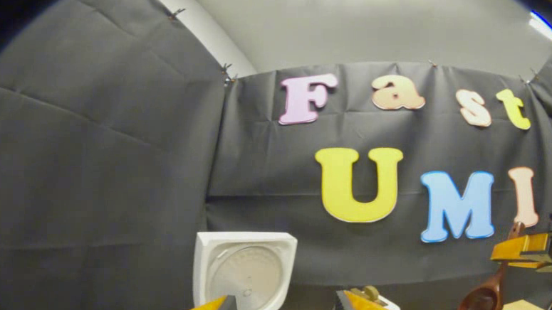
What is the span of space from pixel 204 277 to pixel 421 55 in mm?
2947

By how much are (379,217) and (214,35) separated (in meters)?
2.550

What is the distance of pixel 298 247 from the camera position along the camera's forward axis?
2.821 ft

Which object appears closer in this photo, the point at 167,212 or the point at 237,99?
the point at 167,212

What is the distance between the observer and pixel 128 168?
2.308 ft

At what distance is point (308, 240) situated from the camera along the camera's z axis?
85.9cm

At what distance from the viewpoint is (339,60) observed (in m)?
2.605

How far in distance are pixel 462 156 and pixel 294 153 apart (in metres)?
0.804

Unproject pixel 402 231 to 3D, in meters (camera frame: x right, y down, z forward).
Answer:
(0.509, 0.326, 0.755)

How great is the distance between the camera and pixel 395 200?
0.813m

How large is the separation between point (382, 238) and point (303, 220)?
34.2 cm

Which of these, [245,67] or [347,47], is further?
[245,67]

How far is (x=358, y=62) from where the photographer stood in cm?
120.5

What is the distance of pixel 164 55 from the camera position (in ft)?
2.966

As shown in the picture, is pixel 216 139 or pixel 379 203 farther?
pixel 216 139

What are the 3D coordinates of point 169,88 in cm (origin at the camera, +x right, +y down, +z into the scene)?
(-49.1, -37.3, 94.2)

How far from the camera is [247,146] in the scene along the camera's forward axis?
45.85 inches
